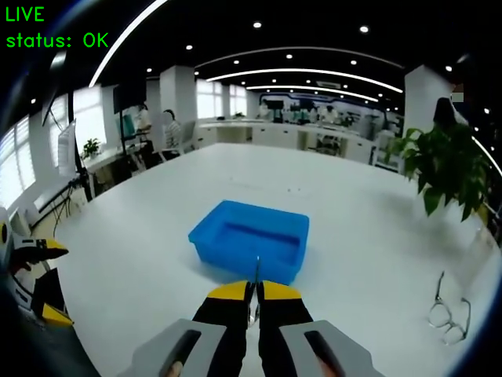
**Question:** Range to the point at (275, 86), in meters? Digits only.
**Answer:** 4.84

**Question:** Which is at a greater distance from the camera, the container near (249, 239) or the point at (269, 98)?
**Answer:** point at (269, 98)

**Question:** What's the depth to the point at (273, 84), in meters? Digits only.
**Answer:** 4.83

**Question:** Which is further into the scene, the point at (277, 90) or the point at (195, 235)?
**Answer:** point at (277, 90)

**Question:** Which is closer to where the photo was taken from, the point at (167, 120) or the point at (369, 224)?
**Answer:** point at (369, 224)

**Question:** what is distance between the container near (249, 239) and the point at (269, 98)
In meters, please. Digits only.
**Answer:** 6.21

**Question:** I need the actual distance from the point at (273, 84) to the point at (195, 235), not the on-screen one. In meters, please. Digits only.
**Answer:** 6.30

